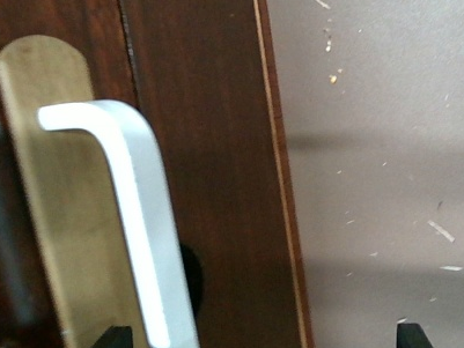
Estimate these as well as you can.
- Up or down, going by the wrist camera, to point the end effector at the white bar handle @ (140, 259)?
- Up
- In your own frame, how far and which ways do you need to move to touch the brass plate @ (49, 226)?
- Left: 6.3 centimetres, up: 4.9 centimetres, back: 2.7 centimetres
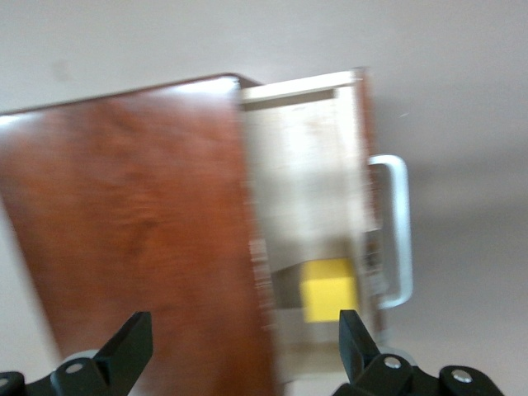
- Up or down, going by the wrist camera, to point the end effector at the drawer @ (305, 190)?
- Up
